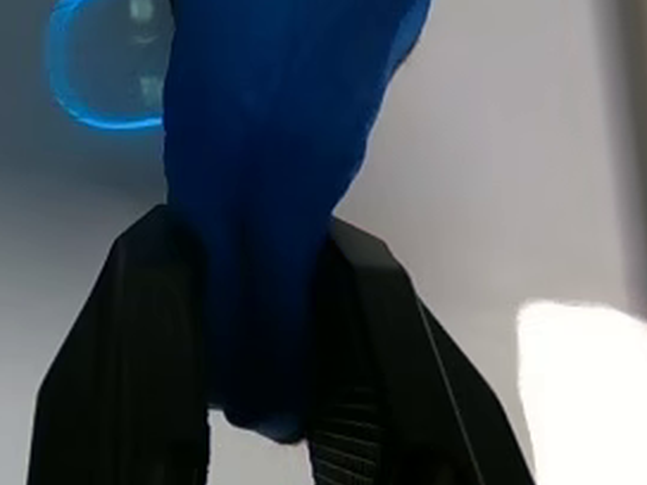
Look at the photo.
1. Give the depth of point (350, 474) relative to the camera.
105mm
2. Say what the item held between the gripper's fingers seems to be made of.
It seems to be made of soft blue fabric.
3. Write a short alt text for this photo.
A black two-fingered gripper holds a dark blue item above a pale surface.
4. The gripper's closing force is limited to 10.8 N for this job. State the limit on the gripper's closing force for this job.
The closing force is limited to 10.8 N.
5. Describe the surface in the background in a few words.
A plain, pale grey surface
